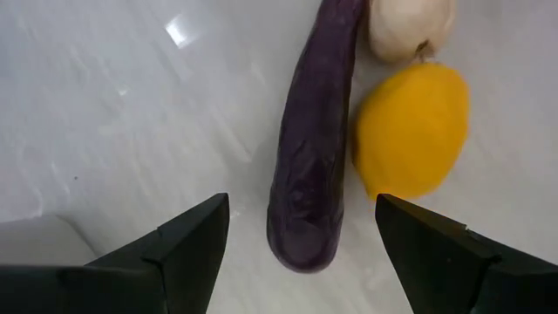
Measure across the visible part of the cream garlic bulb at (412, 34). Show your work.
Real size ≈ 3.7 cm
Endpoints: (368, 34), (448, 34)
Size in the image = 448 - 368 = 80 px
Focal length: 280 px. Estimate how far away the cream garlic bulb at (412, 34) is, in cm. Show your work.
Depth = focal length · real size / size in the image = 280 · 3.7 / 80 = 12.9 cm
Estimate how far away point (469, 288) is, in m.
0.064
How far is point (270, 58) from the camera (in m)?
0.169
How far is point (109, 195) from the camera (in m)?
0.181
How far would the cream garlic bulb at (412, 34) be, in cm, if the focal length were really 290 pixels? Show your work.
Depth = focal length · real size / size in the image = 290 · 3.7 / 80 = 13.4 cm
